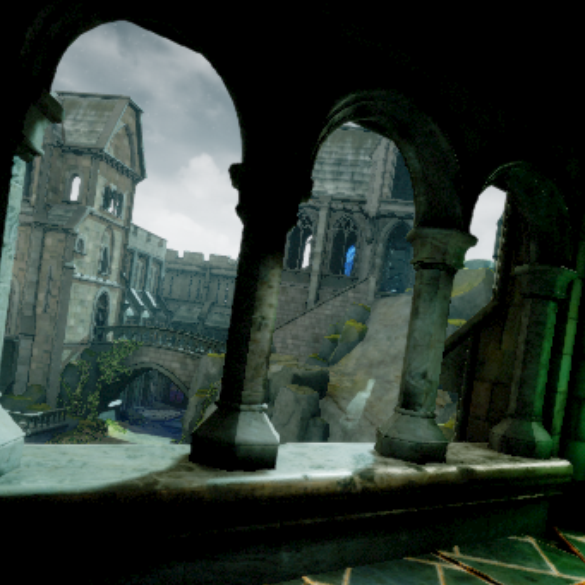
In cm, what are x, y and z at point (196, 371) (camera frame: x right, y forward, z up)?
(-634, 3580, -530)

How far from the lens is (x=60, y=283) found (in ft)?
117

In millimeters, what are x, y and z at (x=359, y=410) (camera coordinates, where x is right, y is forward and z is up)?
(3108, 25135, -5576)

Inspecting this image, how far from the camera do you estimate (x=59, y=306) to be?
35.2 meters

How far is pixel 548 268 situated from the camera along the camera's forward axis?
435 centimetres

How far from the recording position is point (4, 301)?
2.23 m

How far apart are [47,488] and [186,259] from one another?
60.0m

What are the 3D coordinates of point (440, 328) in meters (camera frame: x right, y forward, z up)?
(0.98, 3.66, -0.25)

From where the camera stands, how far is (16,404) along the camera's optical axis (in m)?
33.3

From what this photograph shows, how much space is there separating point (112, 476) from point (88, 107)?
4236cm

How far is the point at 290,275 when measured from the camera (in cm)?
4026

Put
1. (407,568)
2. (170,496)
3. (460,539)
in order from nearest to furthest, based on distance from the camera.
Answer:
(170,496)
(407,568)
(460,539)

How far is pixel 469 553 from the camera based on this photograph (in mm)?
3608

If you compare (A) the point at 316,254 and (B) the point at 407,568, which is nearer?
(B) the point at 407,568

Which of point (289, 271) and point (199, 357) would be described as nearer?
point (199, 357)

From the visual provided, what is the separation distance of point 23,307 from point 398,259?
32.3m

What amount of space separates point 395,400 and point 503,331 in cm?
2211

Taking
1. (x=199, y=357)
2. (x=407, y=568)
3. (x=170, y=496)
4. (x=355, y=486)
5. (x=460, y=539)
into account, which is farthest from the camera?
(x=199, y=357)

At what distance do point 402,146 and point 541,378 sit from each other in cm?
223

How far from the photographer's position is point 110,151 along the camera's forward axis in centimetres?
3965

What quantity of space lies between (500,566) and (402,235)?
4316cm

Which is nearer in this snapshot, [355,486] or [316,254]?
[355,486]

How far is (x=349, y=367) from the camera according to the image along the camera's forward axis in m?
29.7
